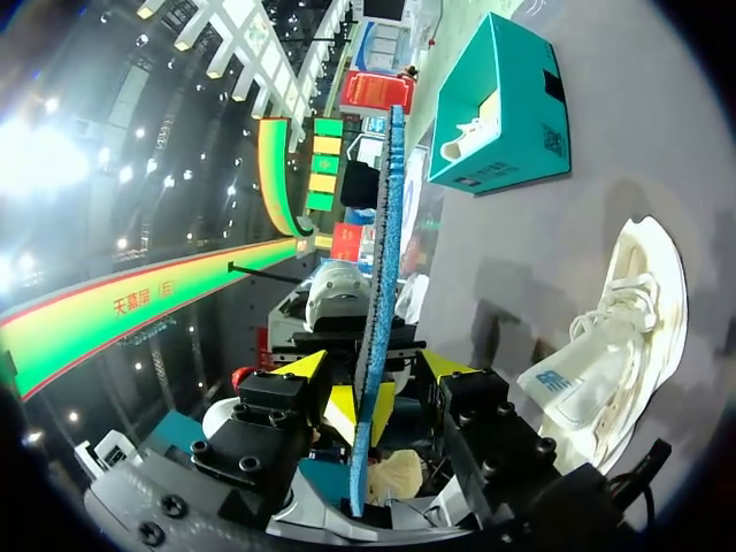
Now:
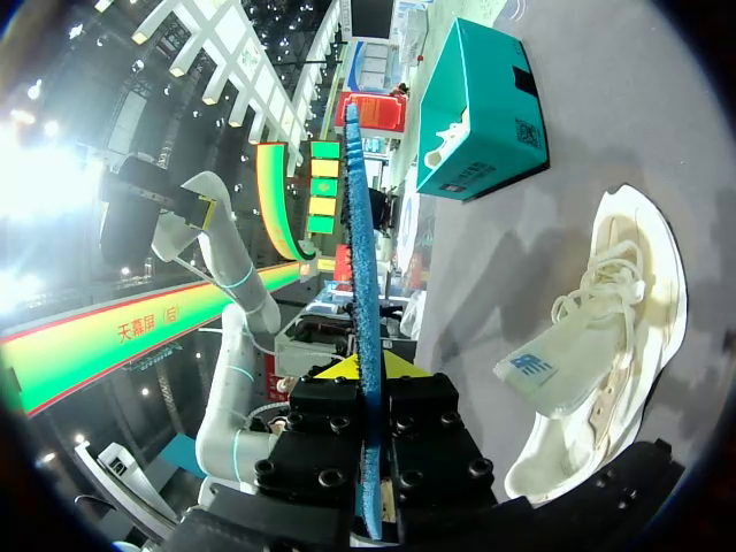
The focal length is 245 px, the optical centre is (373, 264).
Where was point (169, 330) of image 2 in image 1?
[164, 304]
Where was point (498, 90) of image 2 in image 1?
[528, 94]
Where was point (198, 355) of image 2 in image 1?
[191, 329]
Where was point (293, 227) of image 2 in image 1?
[292, 203]
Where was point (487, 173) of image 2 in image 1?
[506, 172]
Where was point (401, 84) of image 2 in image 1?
[411, 67]
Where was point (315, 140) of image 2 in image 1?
[319, 117]
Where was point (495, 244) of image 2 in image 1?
[506, 242]
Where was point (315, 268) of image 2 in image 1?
[312, 245]
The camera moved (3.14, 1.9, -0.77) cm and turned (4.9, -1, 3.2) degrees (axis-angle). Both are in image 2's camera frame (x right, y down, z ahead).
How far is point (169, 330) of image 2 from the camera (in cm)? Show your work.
Match in image 1: (164, 304)
Lens distortion: too large to triangulate
Estimated depth ≈ 406.4 cm
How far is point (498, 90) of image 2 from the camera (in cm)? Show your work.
Match in image 1: (528, 94)
Lens distortion: too large to triangulate
Estimated depth ≈ 26.2 cm
